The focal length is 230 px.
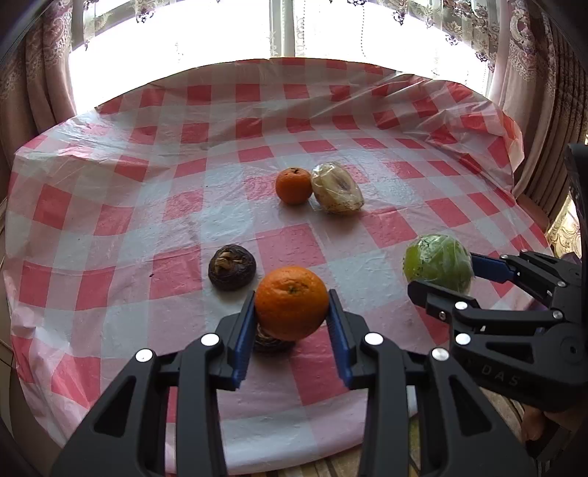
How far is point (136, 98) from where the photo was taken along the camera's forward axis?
342 mm

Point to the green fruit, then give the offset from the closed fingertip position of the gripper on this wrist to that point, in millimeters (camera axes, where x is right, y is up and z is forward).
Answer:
(437, 262), offset (97, 21, -1)

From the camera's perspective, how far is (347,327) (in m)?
0.084

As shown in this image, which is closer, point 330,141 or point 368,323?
point 368,323

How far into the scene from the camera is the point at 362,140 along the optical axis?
410 mm

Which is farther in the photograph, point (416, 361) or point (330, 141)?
point (330, 141)

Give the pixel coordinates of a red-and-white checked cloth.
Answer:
(146, 183)

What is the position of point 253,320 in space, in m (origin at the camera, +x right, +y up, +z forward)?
(-0.018, -0.037, 0.101)

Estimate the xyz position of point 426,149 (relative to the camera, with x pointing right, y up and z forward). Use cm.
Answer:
(29.9, 20.7, 41.1)

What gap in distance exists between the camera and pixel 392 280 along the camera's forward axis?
188 mm

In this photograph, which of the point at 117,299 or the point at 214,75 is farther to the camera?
the point at 214,75

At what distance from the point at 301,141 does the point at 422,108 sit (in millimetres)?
332

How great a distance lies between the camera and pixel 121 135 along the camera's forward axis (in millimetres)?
315

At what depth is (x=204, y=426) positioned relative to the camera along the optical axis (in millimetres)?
39

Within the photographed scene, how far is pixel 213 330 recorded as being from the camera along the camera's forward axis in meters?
0.159

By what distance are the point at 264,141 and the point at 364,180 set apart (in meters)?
0.212

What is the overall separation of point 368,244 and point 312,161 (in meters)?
0.181

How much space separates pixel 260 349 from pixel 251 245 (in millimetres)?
107

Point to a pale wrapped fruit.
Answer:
[336,189]

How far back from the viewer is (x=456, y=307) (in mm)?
92
